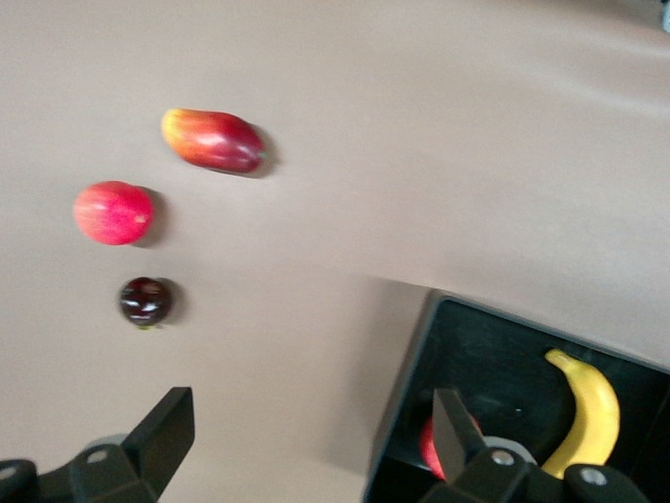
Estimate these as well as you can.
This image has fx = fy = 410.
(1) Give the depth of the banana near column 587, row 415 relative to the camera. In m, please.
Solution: 0.446 m
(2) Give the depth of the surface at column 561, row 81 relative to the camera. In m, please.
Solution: 0.454 m
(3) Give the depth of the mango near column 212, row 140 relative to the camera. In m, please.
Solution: 0.444 m
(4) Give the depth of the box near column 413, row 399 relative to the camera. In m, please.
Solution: 0.502 m
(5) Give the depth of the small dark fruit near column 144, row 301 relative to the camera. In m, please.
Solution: 0.476 m
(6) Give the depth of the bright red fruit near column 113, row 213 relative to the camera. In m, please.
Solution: 0.455 m
